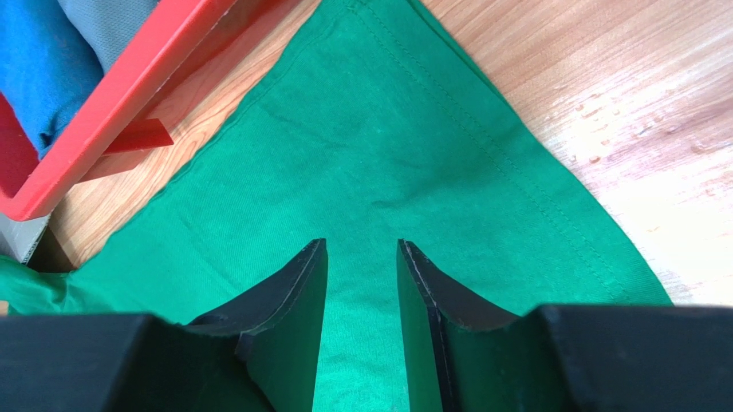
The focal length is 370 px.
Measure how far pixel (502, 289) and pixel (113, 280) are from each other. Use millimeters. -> roughly 315 mm
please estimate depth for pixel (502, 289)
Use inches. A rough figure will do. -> roughly 7 in
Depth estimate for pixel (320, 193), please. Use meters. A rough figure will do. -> roughly 0.21 m
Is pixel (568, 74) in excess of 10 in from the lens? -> no
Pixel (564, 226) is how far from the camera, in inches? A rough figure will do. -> roughly 7 in
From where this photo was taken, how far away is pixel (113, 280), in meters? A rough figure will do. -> roughly 0.32 m
